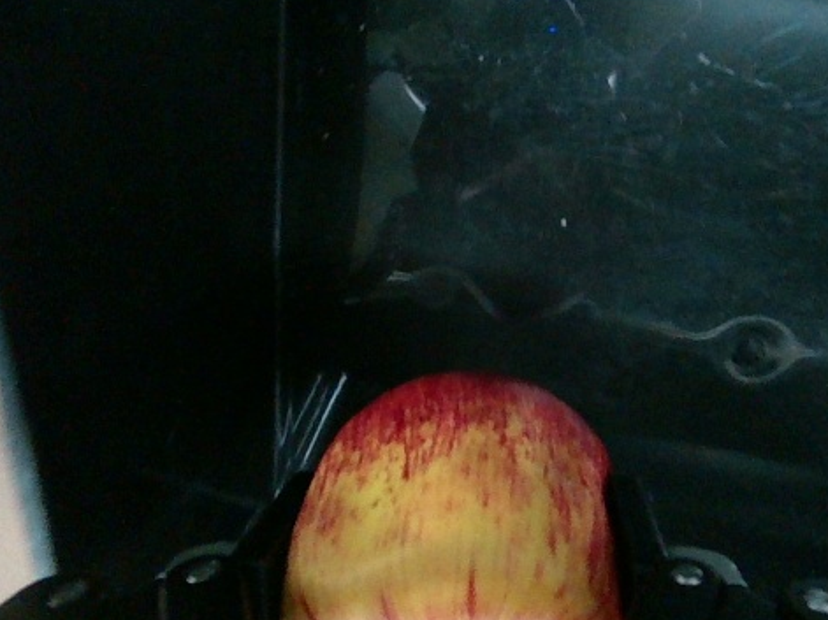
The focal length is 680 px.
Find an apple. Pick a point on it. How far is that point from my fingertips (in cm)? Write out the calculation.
Where the fingertips would meet: at (465, 526), depth ≈ 16.4 cm
Apple: at (450, 555), depth ≈ 11.7 cm
Ahead = object depth − fingertip depth = 11.7 − 16.4 = -4.7 cm
Right of the fingertips ≈ 0.0 cm
Down from the fingertips ≈ -1.3 cm
Distance = √(ahead² + right² + down²) = √((-4.7)² + 0.0² + (-1.3)²) = 4.9 cm
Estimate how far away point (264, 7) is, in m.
0.17
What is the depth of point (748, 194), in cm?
18.7
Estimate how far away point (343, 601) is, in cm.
11.4
